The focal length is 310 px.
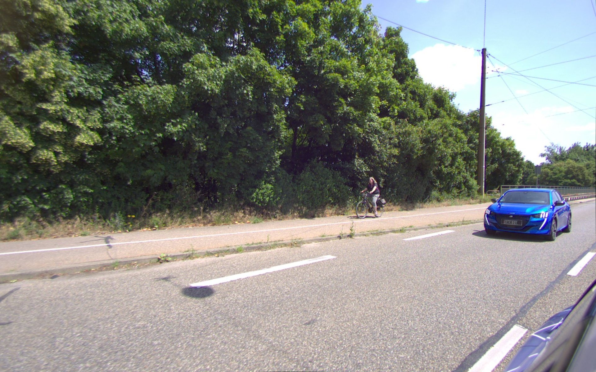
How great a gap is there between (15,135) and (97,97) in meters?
2.10

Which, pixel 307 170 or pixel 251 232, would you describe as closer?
pixel 251 232

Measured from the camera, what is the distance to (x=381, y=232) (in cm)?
947

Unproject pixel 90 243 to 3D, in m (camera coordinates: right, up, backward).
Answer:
(-4.59, -1.34, -6.95)

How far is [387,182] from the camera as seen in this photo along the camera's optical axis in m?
16.6

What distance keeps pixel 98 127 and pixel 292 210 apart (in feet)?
23.2

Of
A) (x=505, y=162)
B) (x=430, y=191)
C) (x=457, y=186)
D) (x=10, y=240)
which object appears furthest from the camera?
(x=505, y=162)

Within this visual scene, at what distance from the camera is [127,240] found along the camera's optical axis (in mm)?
7419

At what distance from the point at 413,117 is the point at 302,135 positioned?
22.6 feet

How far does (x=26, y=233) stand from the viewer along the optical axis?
7628mm

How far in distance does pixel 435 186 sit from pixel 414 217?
768cm

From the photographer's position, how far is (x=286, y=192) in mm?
12049

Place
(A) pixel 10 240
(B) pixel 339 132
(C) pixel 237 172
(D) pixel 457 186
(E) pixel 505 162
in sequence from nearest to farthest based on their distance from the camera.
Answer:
(A) pixel 10 240, (C) pixel 237 172, (B) pixel 339 132, (D) pixel 457 186, (E) pixel 505 162

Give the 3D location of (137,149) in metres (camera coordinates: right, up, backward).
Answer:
(-4.39, 0.89, -8.63)

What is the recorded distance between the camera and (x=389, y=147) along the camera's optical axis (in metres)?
15.8

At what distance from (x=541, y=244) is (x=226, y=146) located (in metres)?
9.37

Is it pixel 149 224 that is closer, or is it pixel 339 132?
pixel 149 224

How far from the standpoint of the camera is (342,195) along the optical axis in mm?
13889

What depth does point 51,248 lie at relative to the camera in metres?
6.45

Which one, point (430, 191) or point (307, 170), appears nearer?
point (307, 170)

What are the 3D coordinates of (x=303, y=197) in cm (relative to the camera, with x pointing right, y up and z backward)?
(37, -60, -1252)

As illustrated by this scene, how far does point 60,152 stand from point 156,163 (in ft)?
7.80

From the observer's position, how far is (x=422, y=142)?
55.1 feet
